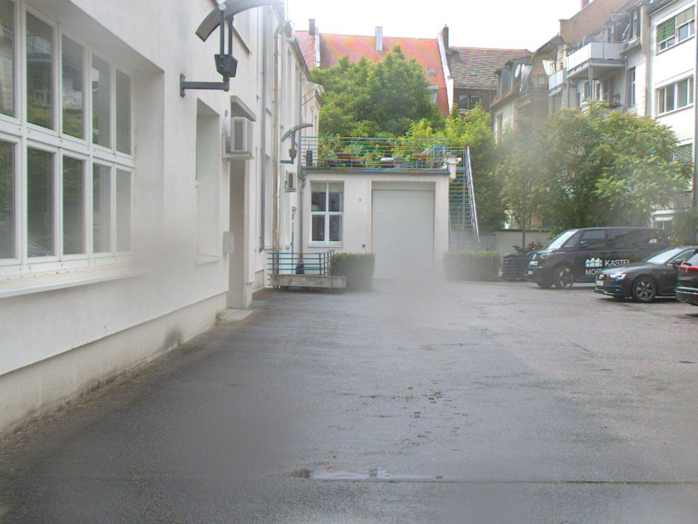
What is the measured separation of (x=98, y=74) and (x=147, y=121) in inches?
28.3

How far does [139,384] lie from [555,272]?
69.4 ft

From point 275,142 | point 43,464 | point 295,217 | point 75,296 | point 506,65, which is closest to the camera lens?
point 43,464

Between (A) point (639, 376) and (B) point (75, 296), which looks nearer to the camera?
(B) point (75, 296)

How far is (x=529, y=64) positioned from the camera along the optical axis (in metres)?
61.7

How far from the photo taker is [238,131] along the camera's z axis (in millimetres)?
13767

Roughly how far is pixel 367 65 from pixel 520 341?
5509cm

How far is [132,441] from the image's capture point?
6091 mm

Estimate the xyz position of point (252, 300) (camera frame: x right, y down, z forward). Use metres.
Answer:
(-1.89, 0.73, 17.51)

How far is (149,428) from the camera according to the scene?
6446mm

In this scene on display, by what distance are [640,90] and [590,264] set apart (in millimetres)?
21241

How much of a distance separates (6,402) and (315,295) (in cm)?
1461

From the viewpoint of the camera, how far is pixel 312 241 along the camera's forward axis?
34212 millimetres

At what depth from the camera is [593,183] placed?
39.1 metres

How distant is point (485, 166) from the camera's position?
4484cm

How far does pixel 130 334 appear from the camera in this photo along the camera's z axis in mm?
9011

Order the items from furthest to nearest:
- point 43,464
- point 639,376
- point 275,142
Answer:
1. point 275,142
2. point 639,376
3. point 43,464

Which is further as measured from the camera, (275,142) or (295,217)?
(295,217)

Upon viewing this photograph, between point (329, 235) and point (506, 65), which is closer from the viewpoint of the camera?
point (329, 235)

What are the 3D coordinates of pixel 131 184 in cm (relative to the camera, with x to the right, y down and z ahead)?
(-245, -83, 1010)

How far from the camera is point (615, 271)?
72.5ft

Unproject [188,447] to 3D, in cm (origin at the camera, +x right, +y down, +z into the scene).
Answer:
(-106, 116, 591)

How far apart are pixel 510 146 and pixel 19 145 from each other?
135 feet
